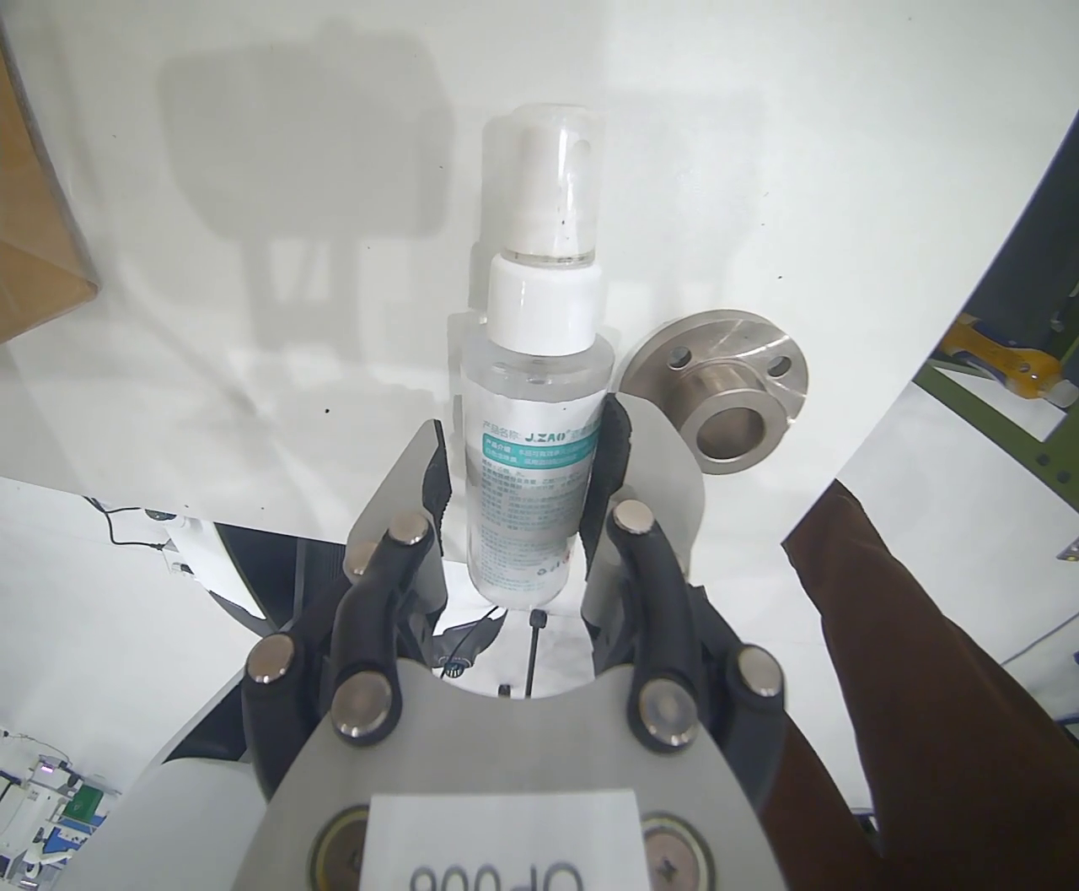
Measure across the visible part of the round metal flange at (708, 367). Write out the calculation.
Actual size ≈ 4.5 cm
Edges: (666, 326), (781, 438)
Size in pixels = sqrt((781 - 666)^2 + (438 - 326)^2) = 161 px
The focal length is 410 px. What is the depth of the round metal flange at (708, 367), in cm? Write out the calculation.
Distance from the camera = focal length * actual size / size in pixels = 410 * 4.5 / 161 = 11.5 cm
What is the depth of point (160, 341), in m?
0.13
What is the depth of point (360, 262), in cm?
11.3
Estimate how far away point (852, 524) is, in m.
0.54
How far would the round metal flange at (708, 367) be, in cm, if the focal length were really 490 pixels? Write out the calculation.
Distance from the camera = focal length * actual size / size in pixels = 490 * 4.5 / 161 = 13.7 cm
